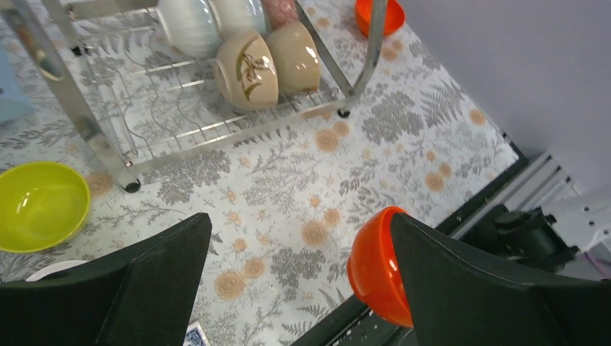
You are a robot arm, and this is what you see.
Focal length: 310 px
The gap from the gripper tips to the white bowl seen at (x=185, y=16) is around 40.5 centimeters.
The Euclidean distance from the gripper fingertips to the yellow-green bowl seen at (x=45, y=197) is 42.9 centimeters.
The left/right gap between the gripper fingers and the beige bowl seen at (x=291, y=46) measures 2.1 centimeters left.
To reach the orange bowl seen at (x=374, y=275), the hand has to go right.
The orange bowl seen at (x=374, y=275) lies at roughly 25.6 centimeters from the camera.
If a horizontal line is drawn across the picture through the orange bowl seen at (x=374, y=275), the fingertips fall above it.
